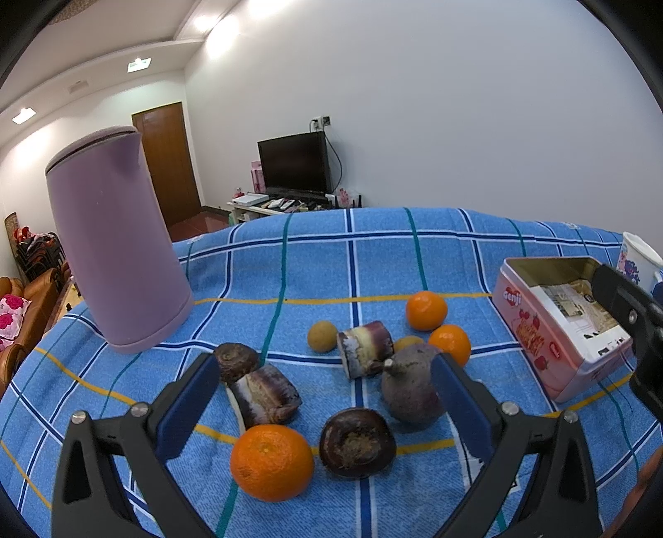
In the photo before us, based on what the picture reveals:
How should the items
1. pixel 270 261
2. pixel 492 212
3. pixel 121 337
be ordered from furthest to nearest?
pixel 492 212 → pixel 270 261 → pixel 121 337

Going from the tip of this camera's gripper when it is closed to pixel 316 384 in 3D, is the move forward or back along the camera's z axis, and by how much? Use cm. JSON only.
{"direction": "forward", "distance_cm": 4.9}

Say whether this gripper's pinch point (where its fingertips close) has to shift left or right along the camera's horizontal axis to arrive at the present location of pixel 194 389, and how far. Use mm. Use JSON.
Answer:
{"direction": "left", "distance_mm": 48}

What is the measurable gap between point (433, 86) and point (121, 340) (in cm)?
152.0

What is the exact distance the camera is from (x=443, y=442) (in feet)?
0.407

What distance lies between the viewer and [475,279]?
261 mm

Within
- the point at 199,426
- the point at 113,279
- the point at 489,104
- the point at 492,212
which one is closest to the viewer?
the point at 199,426

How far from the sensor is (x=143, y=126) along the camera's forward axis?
266.0cm

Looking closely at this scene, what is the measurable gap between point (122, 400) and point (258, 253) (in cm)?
23.2

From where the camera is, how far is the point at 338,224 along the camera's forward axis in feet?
1.006

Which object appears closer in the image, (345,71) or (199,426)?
(199,426)

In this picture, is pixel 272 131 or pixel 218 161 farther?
pixel 218 161

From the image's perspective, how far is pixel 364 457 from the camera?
0.361 feet

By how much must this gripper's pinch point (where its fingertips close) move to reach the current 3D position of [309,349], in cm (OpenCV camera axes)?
(-1.2, 2.3, 8.2)

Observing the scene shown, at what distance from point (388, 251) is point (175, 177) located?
440.3 cm

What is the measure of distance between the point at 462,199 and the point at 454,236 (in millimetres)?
1111

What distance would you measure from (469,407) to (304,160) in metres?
1.844

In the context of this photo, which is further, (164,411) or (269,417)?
(269,417)

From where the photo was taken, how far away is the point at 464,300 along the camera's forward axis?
243 millimetres

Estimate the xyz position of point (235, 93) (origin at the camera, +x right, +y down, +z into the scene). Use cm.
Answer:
(-96.6, -206.2, 205.4)

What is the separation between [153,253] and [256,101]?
2.436 meters

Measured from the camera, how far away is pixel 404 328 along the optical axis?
8.71 inches

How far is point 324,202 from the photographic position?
1.634 metres

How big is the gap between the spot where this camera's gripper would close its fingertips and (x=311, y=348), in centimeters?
8.6

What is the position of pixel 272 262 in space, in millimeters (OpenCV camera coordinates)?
(-63, -25, 299)

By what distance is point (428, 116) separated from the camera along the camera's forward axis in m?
1.045

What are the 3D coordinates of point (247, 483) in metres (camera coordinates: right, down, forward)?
(-0.039, 0.102, 0.094)
